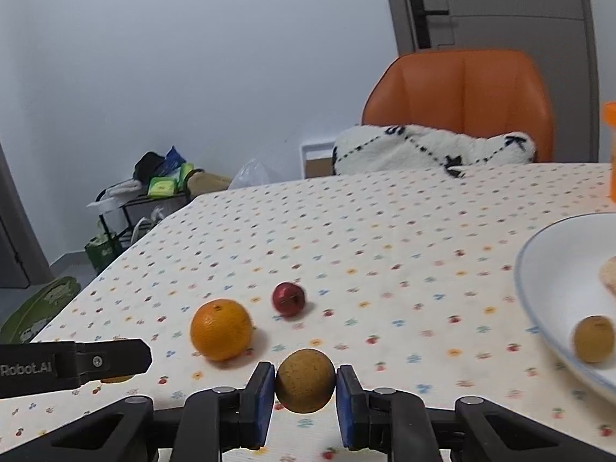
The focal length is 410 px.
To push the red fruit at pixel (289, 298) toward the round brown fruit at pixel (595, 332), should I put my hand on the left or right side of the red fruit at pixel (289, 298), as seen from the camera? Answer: Left
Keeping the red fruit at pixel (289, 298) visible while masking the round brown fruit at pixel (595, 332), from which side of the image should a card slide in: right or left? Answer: Right
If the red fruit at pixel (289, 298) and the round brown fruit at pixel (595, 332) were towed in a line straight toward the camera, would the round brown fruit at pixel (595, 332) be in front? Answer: Yes
